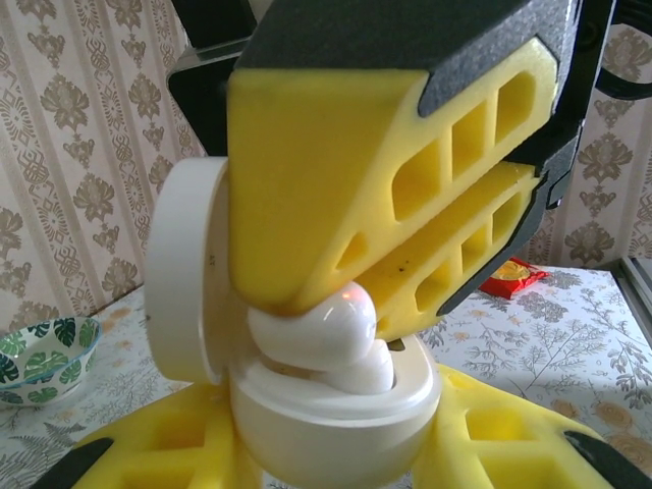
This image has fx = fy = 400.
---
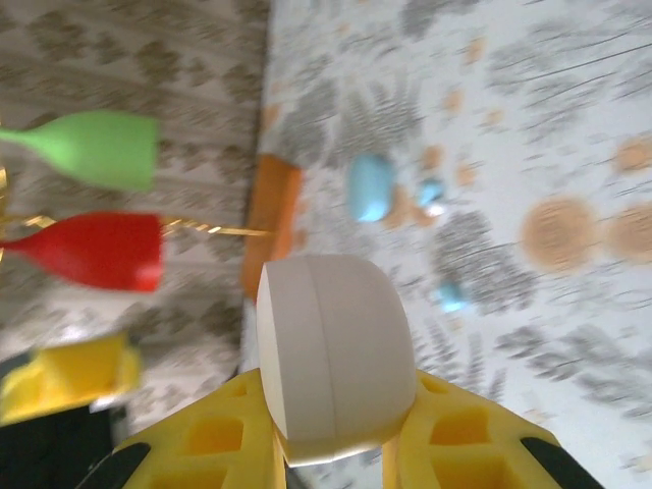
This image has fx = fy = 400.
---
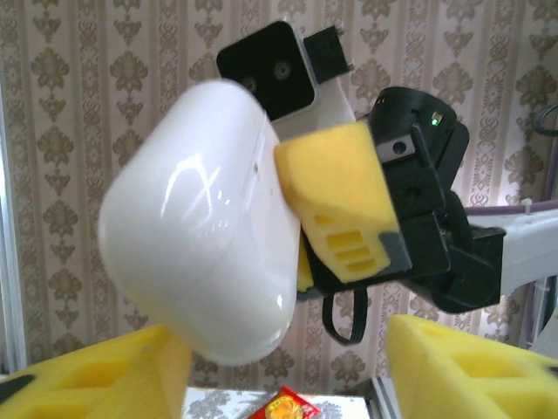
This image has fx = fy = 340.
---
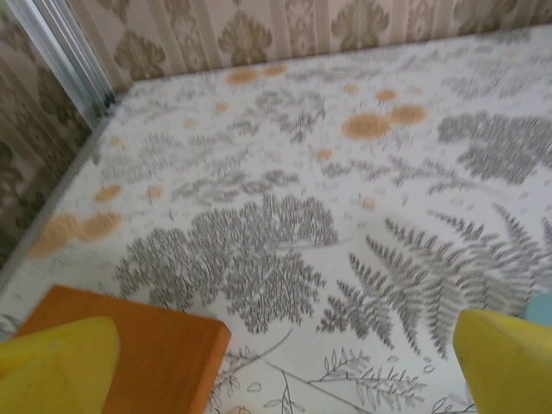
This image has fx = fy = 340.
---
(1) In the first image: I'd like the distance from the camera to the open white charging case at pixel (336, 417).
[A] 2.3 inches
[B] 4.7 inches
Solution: [A] 2.3 inches
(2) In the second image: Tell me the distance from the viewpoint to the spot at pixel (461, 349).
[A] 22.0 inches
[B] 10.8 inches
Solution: [B] 10.8 inches
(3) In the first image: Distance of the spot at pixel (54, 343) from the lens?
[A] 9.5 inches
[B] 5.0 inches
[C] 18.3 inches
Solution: [C] 18.3 inches
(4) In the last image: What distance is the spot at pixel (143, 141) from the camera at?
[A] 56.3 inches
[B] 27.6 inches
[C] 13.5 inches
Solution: [C] 13.5 inches
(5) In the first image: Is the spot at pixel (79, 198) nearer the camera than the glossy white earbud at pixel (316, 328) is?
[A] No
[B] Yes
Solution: [A] No
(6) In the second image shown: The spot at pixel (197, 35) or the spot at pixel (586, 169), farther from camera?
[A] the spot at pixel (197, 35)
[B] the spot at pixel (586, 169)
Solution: [A] the spot at pixel (197, 35)
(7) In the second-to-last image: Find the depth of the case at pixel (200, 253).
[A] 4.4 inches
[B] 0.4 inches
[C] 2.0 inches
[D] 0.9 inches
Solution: [C] 2.0 inches
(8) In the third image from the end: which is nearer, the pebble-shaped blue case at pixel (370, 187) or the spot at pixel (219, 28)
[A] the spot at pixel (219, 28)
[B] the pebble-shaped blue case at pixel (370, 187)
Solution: [B] the pebble-shaped blue case at pixel (370, 187)
